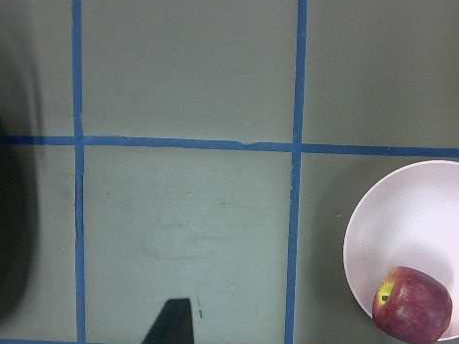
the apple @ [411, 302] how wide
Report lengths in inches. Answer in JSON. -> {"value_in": 3.0}
